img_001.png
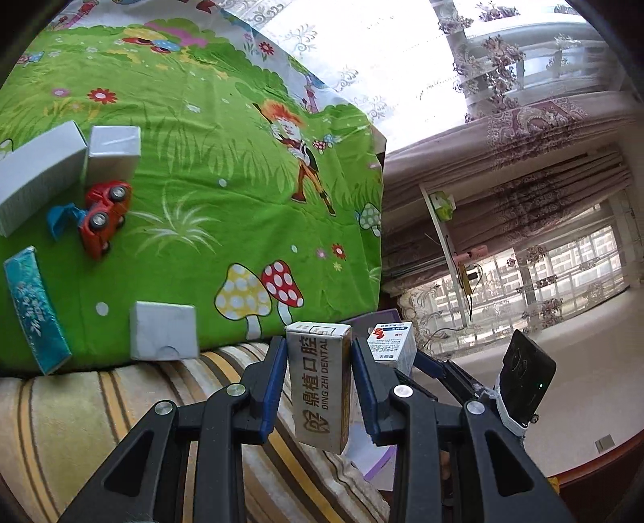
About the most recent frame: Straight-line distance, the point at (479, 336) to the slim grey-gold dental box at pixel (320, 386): 71.5 inches.
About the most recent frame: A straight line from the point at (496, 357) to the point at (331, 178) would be 61.4 inches long.
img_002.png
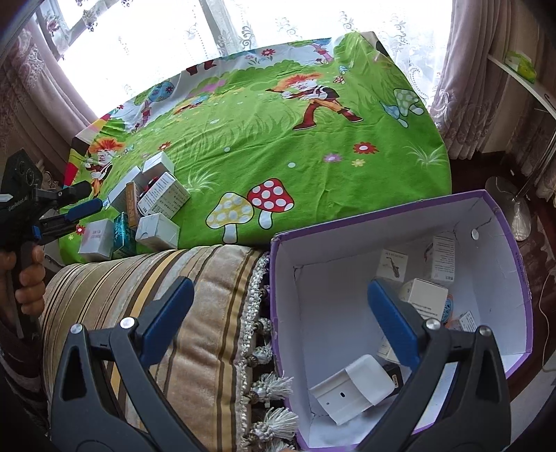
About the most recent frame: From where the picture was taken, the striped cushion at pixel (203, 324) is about 5.6 inches away.
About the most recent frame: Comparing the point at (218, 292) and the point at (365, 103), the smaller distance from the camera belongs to the point at (218, 292).
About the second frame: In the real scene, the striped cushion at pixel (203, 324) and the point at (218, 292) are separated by 1.4 inches, point to point.
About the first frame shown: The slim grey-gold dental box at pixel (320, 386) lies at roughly 4.5 inches from the camera.
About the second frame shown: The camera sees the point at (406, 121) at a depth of 10.9 inches.
